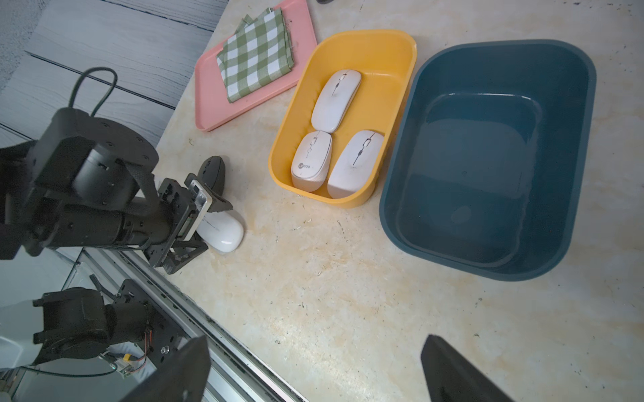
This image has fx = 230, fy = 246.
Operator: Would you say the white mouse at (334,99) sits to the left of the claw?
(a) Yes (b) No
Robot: b
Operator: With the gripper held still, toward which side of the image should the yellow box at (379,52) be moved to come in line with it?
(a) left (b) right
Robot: a
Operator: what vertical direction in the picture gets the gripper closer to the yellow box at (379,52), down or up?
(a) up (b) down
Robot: a
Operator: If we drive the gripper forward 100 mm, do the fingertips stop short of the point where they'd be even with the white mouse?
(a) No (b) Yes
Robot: b
